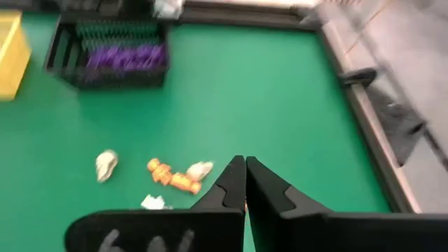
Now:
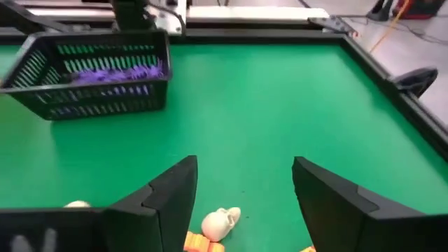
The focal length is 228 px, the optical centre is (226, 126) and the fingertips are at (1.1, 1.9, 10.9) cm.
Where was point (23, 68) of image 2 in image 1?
[56, 47]
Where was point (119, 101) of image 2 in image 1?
[129, 80]
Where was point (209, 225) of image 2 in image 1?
[192, 171]
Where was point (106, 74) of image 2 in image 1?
[117, 52]
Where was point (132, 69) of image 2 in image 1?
[138, 49]
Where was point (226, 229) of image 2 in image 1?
[202, 174]
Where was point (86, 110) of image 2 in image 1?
[104, 85]
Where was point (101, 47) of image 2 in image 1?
[114, 29]
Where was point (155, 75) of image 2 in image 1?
[156, 57]
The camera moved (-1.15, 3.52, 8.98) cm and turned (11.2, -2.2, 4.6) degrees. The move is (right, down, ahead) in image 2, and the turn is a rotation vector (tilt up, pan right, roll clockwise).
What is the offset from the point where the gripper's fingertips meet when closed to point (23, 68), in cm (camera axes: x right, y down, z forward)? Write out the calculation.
In image 1: (56, 47)
Lens distortion: small
Corrected for the turn = (56, 47) rotated by (-11.2, 2.2, -4.6) degrees = (72, 108)
Parallax in x = 72 - 23 = 49 px
Pixels from centre = 72 - 226 = -154 px
Depth = (focal length * move right - pixels from centre * move ahead) / parallax = (228 * (-1.15) - (-154) * 8.98) / 49 = (-262.2 - (-1382.92)) / 49 = 1120.72 / 49 = 22.9 cm
Right of the camera: about -20.7 cm
Down from the camera: about -5.9 cm
Offset = (right, down, depth) - fingertips = (-20.7, -5.9, 22.9) - (1.1, 1.9, 10.9) = (-21.8, -7.8, 12.0) cm
Would closing now pinch that exact spot? no
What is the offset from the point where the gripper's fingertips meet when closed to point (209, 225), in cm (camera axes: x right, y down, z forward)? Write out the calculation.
In image 1: (192, 171)
Lens distortion: small
Corrected for the turn = (192, 171) rotated by (-11.2, 2.2, -4.6) degrees = (205, 222)
Parallax in x = 205 - 209 = -4 px, too small to triangulate
Depth by eye: about 16.9 cm
Right of the camera = (x - centre x) * depth / focal length = (209 - 226) * 16.9 / 228 = -1.3 cm
Down from the camera = (y - centre y) * depth / focal length = (225 - 126) * 16.9 / 228 = 7.3 cm
Offset = (right, down, depth) - fingertips = (-1.3, 7.3, 16.9) - (1.1, 1.9, 10.9) = (-2.4, 5.4, 6.0) cm
Would closing now pinch that exact spot? no
